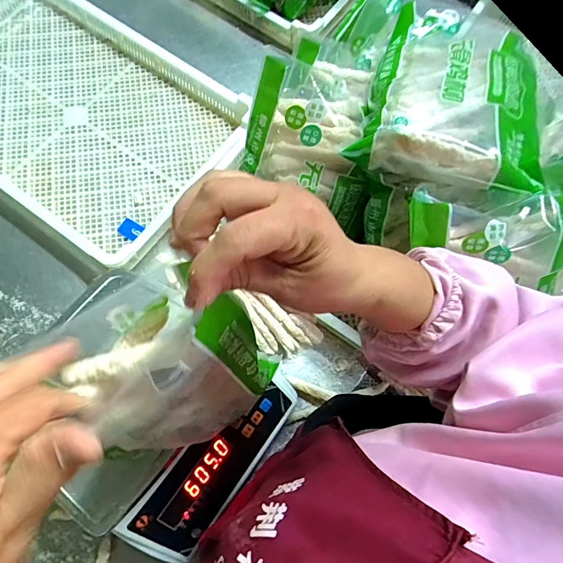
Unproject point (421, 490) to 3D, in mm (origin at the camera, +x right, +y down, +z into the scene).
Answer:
(87, 131, 253)

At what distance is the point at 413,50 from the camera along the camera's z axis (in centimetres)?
53.9

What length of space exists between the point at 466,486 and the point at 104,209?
0.667 m

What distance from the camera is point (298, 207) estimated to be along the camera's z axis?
0.229 metres

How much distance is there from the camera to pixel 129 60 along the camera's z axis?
807 mm

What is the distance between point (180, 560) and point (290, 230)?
49.5 centimetres

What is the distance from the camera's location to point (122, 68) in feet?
2.617

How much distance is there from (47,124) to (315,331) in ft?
2.075

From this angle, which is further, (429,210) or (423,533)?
(429,210)

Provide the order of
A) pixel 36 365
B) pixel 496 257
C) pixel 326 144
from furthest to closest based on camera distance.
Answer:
pixel 326 144 > pixel 496 257 > pixel 36 365

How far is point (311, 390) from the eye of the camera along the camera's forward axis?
609 millimetres

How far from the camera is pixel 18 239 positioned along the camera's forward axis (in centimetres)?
66.4

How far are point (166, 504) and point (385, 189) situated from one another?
1.591ft

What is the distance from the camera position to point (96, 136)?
0.737 metres

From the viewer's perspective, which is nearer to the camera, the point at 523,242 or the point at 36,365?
the point at 36,365

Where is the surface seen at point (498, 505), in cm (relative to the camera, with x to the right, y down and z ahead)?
(11.9, 12.4, 22.5)

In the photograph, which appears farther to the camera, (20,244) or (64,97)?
(64,97)

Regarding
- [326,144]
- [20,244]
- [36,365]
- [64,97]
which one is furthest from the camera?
[64,97]

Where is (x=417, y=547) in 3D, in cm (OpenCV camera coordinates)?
(7.5, 14.7, 22.3)

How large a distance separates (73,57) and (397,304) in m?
0.857

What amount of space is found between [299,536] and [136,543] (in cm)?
32.6

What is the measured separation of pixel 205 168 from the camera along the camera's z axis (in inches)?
28.10

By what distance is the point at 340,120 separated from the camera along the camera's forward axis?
540 millimetres
